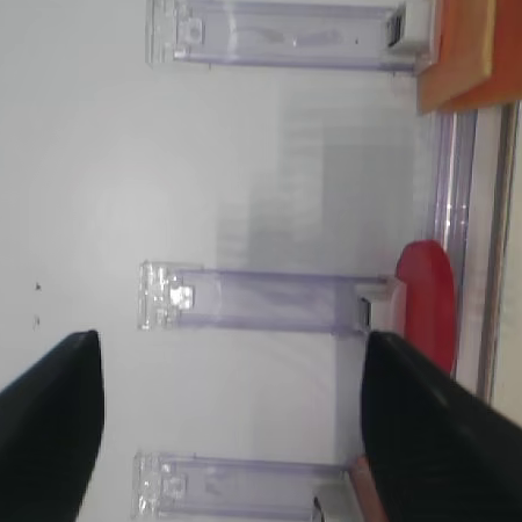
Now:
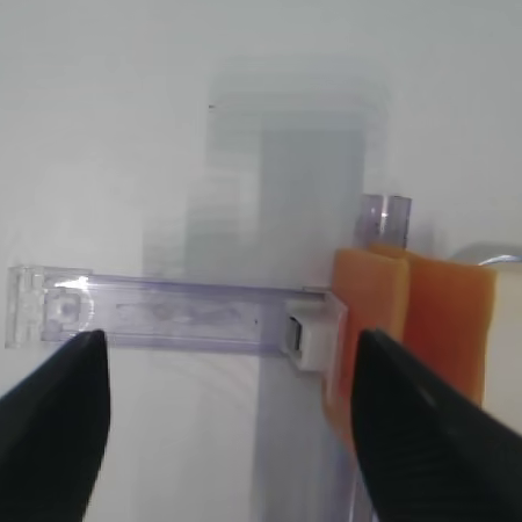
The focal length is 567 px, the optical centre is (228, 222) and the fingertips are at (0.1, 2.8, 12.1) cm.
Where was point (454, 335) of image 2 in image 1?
out of view
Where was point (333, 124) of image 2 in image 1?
out of view
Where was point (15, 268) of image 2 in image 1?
out of view
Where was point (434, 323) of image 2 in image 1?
out of view
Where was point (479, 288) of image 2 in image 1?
out of view
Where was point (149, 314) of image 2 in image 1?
[261, 38]
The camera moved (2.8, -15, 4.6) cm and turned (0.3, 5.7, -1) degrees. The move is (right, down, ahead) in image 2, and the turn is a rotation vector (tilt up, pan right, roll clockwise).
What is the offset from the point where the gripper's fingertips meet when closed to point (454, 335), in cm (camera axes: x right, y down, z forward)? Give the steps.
Match in image 1: out of view, so can't triangulate
Estimated depth ≈ 20.8 cm
Right of the camera = (x - centre x) × depth / focal length = (454 - 228) × 20.8 / 567 = 8.3 cm
Down from the camera = (y - centre y) × depth / focal length = (335 - 222) × 20.8 / 567 = 4.1 cm
Offset = (right, down, depth) - fingertips = (8.3, 4.1, 20.8) - (0.1, 2.8, 12.1) = (8.2, 1.3, 8.7) cm
Is that point where the fingertips would close? no
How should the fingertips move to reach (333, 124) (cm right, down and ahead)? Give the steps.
Match in image 1: out of view, so can't triangulate
Estimated depth ≈ 27.6 cm
Right of the camera = (x - centre x) × depth / focal length = (333 - 228) × 27.6 / 567 = 5.1 cm
Down from the camera = (y - centre y) × depth / focal length = (124 - 222) × 27.6 / 567 = -4.8 cm
Offset = (right, down, depth) - fingertips = (5.1, -4.8, 27.6) - (0.1, 2.8, 12.1) = (5.0, -7.6, 15.5) cm
Is that point where the fingertips would close? no
